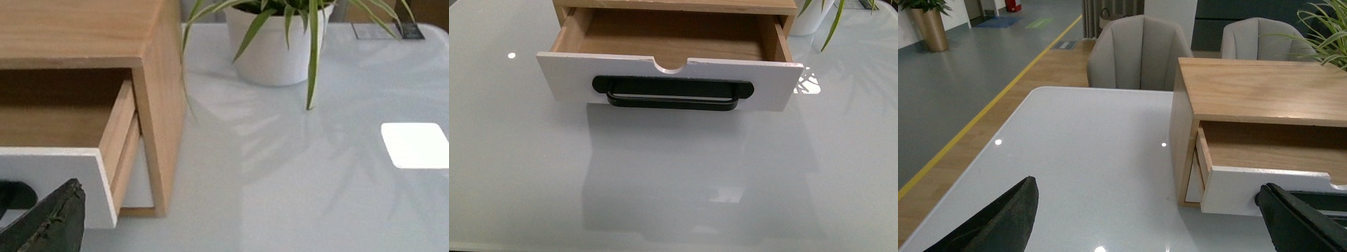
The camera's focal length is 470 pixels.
- gripper pushed 90 mm where it points... still short of the drawer at column 4, row 162? Write 1 for yes and 0 for no.
- 1
- From the jaws, how far left or right is the drawer at column 4, row 162? I need it in millimeters.
- Left: 175 mm
